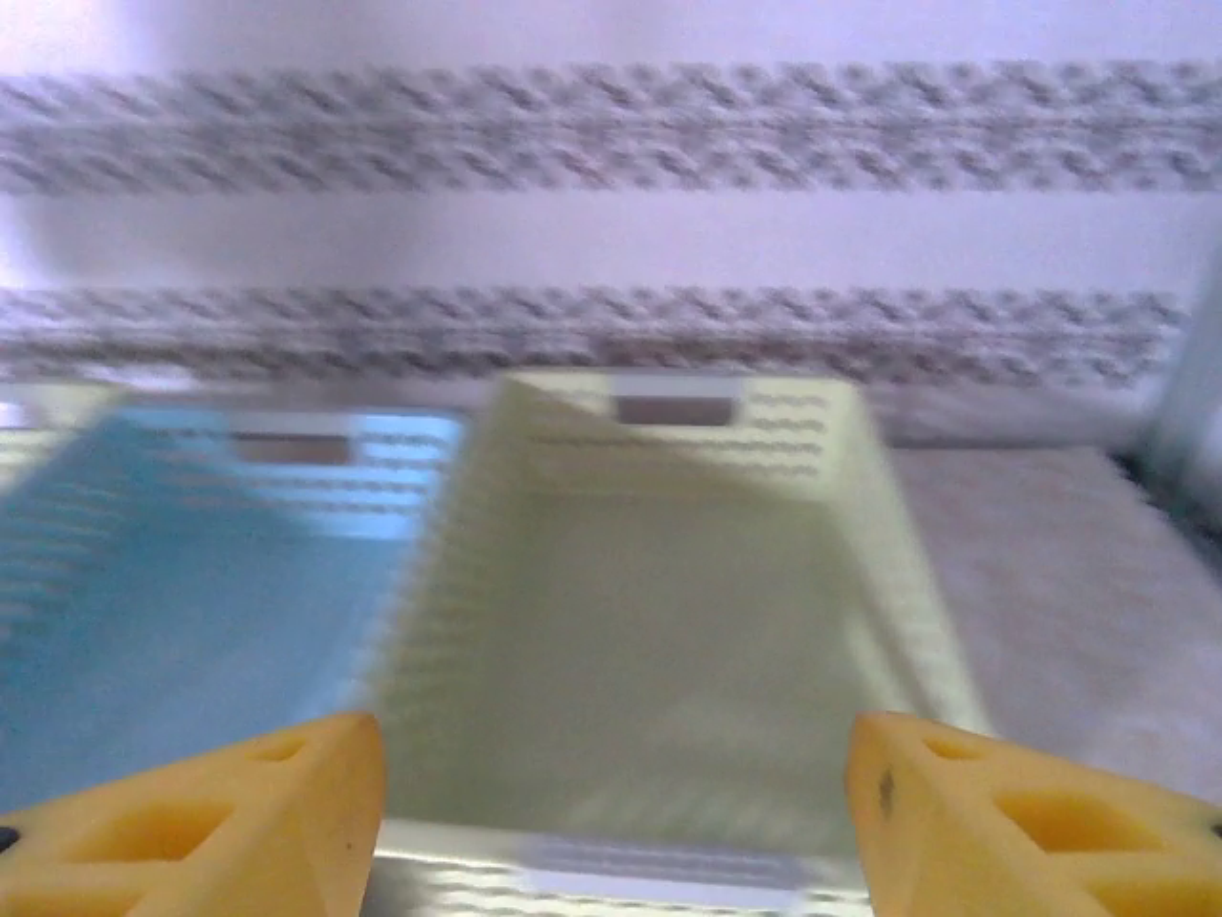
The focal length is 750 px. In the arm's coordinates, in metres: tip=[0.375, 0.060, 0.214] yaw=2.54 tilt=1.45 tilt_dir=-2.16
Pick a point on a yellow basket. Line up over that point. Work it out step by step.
Yellow basket: at (673, 583)
Spot straight below the gripper: below the image
Error right in the image ≈ 0.027 m
Error up in the image ≈ 0.252 m
Image right, in the arm's axes = (cos(yaw), sin(yaw)) = (cos(2.54), sin(2.54)) = (-0.824, 0.566)
Image up, in the arm's axes = (-sin(yaw), cos(yaw)) = (-0.566, -0.824)
Move = error right * image right + error up * image up = 0.027 * (-0.824, 0.566) + 0.252 * (-0.566, -0.824) = (-0.165, -0.192) m
Target = tip + move = (0.375, 0.060) + (-0.165, -0.192) = (0.210, -0.132) m
Distance to move = sqrt((-0.165)^2 + (-0.192)^2) = 0.253 m
Lined up already (within 0.02 m)? 0.253 >= 0.02, so no
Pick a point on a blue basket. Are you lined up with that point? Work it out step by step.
Blue basket: at (205, 564)
Spot straight below the gripper: below the image
Error right in the image ≈ -0.241 m
Error up in the image ≈ 0.273 m
Image right, in the arm's axes = (cos(yaw), sin(yaw)) = (cos(2.54), sin(2.54)) = (-0.824, 0.566)
Image up, in the arm's axes = (-sin(yaw), cos(yaw)) = (-0.566, -0.824)
Move = error right * image right + error up * image up = -0.241 * (-0.824, 0.566) + 0.273 * (-0.566, -0.824) = (0.044, -0.361) m
Target = tip + move = (0.375, 0.060) + (0.044, -0.361) = (0.419, -0.301) m
Distance to move = sqrt(0.044^2 + (-0.361)^2) = 0.364 m
Lined up (within 0.02 m)? 0.364 >= 0.02, so no
